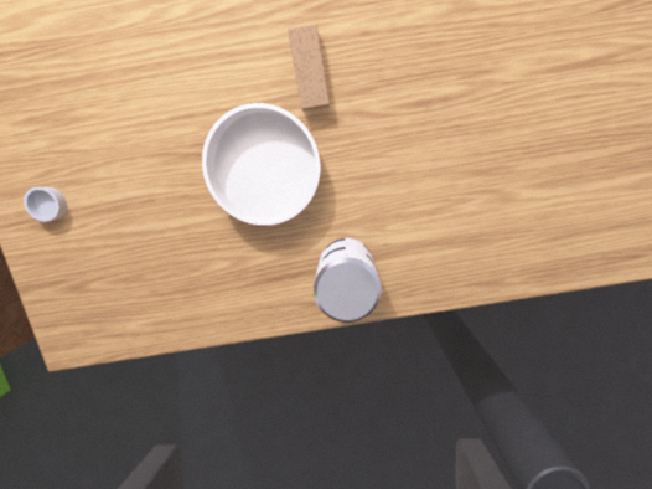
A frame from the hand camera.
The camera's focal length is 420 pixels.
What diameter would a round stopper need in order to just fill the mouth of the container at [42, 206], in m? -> 0.033
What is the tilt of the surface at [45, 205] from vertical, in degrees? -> 89
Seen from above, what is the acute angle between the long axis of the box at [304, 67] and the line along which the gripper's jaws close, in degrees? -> 82
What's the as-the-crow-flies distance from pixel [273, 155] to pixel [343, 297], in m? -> 0.195
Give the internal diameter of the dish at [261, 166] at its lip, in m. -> 0.119
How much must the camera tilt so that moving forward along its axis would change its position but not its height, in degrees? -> 80
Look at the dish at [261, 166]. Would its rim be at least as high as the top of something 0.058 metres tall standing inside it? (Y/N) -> N
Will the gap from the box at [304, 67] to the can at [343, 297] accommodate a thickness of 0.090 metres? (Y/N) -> Y
